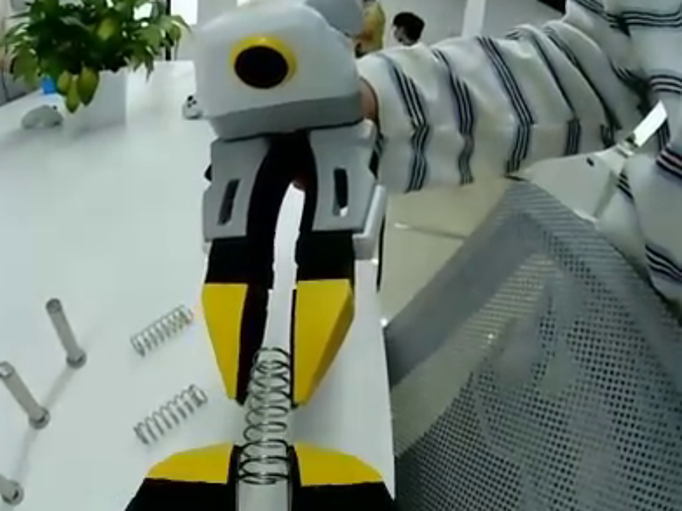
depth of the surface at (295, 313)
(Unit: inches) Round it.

5 in

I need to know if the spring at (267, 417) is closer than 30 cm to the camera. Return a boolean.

true

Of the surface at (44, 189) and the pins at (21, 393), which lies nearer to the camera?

the pins at (21, 393)

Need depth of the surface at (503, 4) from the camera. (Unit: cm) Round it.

320 cm

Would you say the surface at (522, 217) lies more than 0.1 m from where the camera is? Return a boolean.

true

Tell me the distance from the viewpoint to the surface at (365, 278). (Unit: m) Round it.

0.36 m

